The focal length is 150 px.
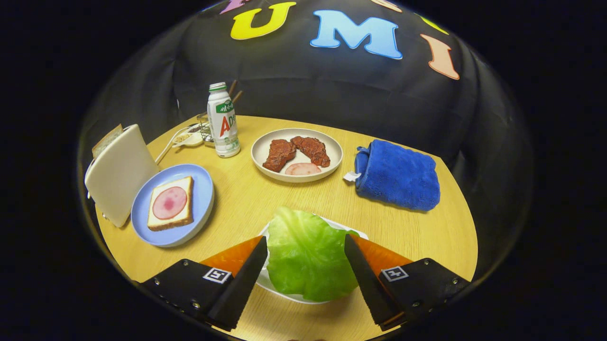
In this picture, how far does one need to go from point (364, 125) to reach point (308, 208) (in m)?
0.446

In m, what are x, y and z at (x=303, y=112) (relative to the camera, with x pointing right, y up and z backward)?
(-0.016, 0.268, -0.551)

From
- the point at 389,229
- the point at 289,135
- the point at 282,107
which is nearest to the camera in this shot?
the point at 389,229

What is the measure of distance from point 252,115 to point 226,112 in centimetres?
38.7

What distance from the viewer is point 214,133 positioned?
28.3 cm

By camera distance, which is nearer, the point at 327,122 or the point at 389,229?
the point at 389,229

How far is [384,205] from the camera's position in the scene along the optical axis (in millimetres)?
251

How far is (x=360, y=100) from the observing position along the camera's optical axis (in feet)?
1.510

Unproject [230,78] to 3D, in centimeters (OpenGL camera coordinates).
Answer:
(-34.6, 48.4, -48.6)

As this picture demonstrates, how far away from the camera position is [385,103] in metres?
0.438

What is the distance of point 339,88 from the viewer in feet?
1.475

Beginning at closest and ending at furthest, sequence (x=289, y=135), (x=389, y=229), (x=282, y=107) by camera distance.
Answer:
(x=389, y=229)
(x=289, y=135)
(x=282, y=107)

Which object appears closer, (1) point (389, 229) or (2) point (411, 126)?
(1) point (389, 229)

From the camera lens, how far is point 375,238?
0.198m

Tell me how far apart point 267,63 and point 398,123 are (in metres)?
0.573

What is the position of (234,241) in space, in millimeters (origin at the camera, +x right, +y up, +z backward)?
(-105, -112, -178)

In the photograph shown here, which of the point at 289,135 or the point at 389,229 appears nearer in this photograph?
the point at 389,229

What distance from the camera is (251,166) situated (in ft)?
1.031

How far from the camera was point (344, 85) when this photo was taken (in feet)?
1.431

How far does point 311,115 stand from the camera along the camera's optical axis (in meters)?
0.553

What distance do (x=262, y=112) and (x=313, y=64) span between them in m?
0.320

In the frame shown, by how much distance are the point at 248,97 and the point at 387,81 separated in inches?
22.03

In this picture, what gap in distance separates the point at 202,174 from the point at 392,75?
0.640 metres
